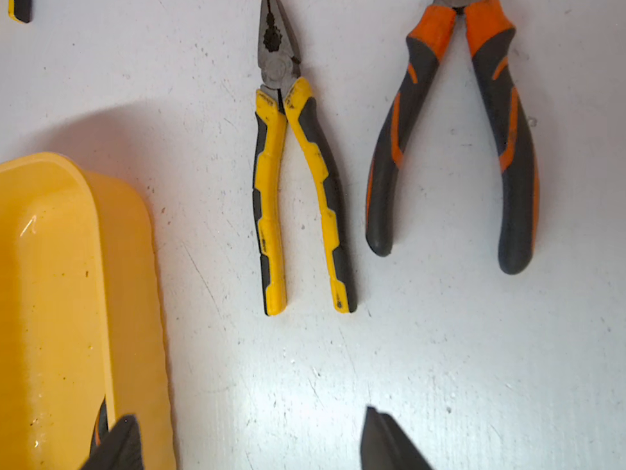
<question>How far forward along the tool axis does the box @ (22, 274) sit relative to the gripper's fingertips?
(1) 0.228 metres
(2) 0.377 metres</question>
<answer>(1) 0.228 metres</answer>
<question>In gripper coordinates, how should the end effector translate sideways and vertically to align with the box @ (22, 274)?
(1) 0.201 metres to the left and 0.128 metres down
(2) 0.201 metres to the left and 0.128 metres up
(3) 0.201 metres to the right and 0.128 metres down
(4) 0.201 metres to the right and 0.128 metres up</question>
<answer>(1) 0.201 metres to the left and 0.128 metres down</answer>
